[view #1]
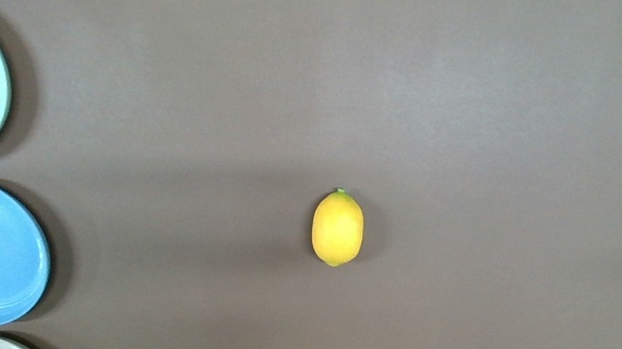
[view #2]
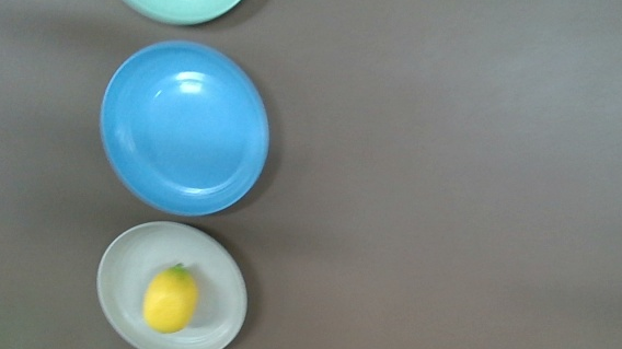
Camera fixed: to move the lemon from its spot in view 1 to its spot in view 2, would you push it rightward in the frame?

no

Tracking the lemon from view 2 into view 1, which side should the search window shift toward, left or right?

right

